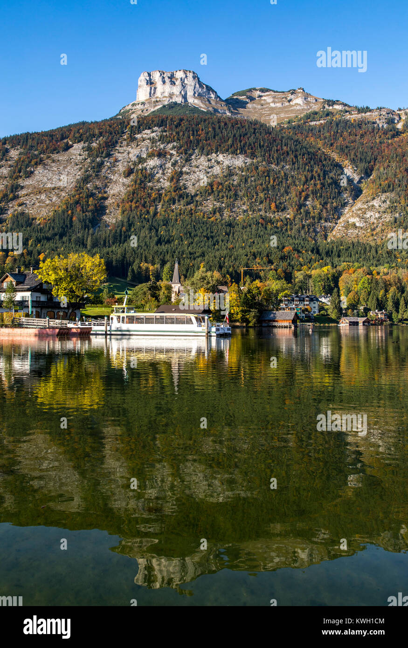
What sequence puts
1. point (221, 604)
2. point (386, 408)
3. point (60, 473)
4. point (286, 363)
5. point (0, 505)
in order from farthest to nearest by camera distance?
point (286, 363)
point (386, 408)
point (60, 473)
point (0, 505)
point (221, 604)

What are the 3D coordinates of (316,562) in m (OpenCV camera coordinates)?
(2.24, 4.73, 9.88)

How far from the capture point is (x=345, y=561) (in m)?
9.92

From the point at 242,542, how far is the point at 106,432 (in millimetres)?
9945

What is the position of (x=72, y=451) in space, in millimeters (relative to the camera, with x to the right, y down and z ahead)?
(-4404, 4287, 16688)

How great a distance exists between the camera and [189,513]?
11.9 metres

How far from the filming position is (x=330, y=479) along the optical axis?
14305 mm

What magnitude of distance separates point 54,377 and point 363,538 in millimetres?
27675

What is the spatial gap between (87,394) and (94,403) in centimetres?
293

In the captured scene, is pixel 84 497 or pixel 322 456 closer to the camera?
pixel 84 497

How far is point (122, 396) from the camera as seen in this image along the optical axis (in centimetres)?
2711

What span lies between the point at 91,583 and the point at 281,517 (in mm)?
4684

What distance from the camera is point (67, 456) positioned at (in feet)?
53.2

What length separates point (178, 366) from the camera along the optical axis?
43.3 m

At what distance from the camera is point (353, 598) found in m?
8.83

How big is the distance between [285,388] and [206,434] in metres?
12.6

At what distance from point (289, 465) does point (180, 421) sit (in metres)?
6.80

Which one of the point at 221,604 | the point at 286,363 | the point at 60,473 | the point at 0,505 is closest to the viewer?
the point at 221,604

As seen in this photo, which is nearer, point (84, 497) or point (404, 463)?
point (84, 497)

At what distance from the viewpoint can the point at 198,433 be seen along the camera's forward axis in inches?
758

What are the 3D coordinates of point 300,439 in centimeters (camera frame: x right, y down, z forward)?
(359, 431, 1861)

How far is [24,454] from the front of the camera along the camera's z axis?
1641 centimetres

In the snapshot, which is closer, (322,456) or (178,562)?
(178,562)
